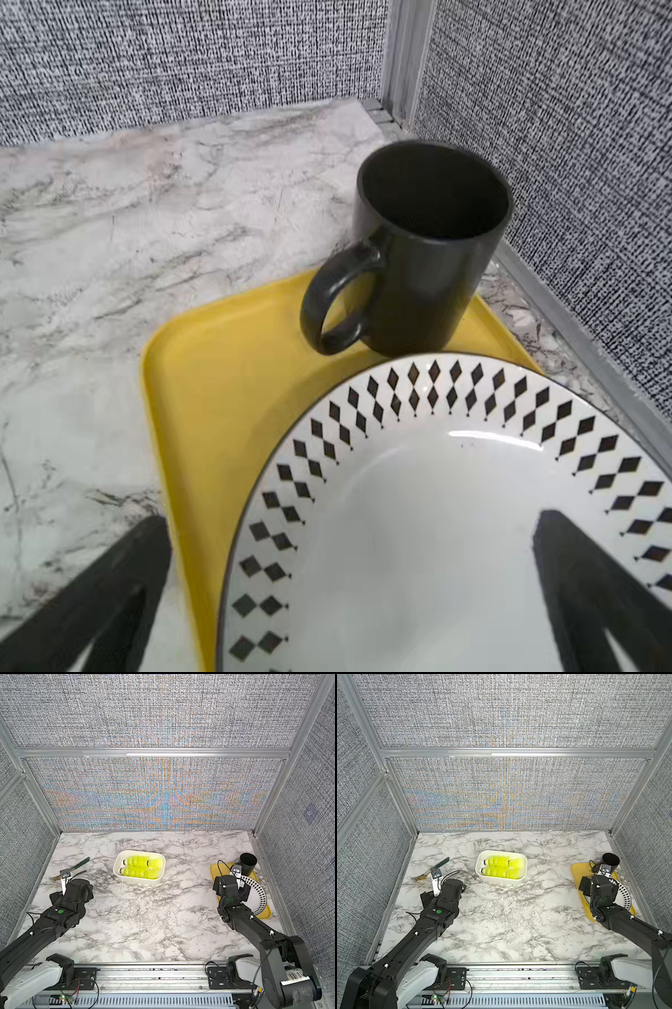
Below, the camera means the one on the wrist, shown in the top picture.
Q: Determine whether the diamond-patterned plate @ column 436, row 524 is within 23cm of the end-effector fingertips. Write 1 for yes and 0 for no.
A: 1
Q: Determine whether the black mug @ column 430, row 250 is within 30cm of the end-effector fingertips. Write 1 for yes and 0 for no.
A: 1
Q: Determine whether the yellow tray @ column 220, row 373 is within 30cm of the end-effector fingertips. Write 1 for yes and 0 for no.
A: 1
